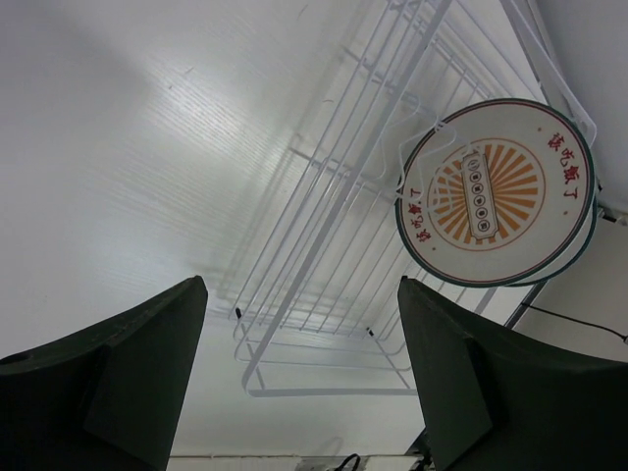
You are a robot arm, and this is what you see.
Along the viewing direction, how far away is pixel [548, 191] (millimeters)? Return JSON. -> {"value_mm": 375}
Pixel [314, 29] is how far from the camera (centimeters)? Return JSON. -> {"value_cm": 34.6}
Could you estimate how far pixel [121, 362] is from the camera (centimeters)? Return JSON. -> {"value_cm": 8.3}
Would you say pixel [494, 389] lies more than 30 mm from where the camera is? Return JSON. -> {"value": true}
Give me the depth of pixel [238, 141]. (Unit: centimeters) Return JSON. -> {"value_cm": 35.7}
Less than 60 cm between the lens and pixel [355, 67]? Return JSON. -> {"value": true}
